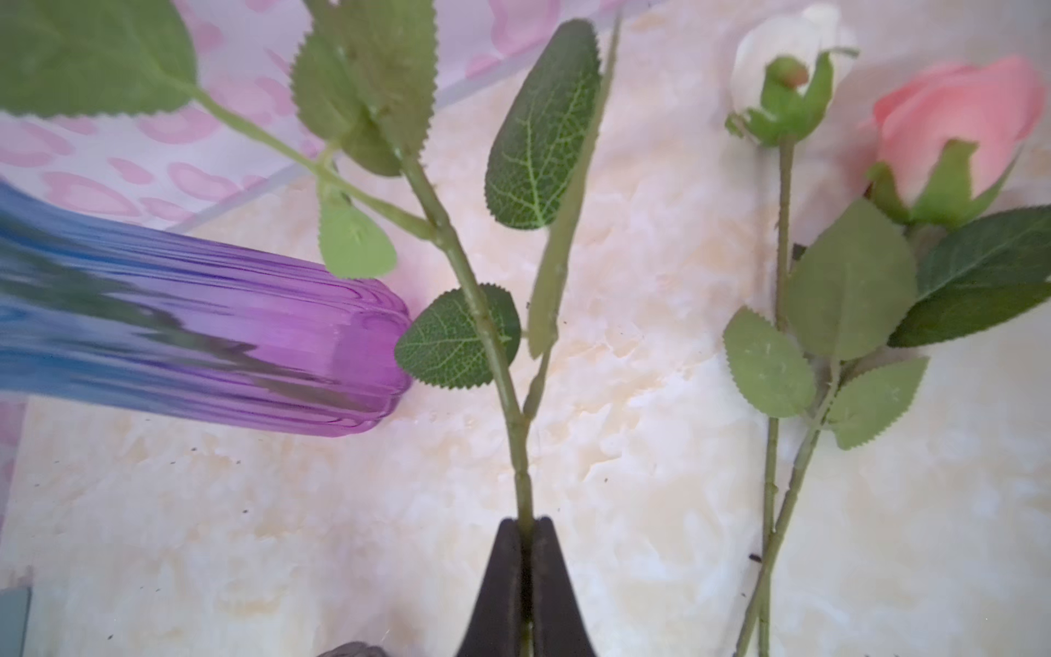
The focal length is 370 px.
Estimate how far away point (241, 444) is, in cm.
32.0
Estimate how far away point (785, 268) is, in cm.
17.8
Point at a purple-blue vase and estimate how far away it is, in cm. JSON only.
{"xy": [148, 320], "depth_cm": 14.1}
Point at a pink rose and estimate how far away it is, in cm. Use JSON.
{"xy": [932, 105], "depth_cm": 14.6}
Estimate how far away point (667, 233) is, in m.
0.221
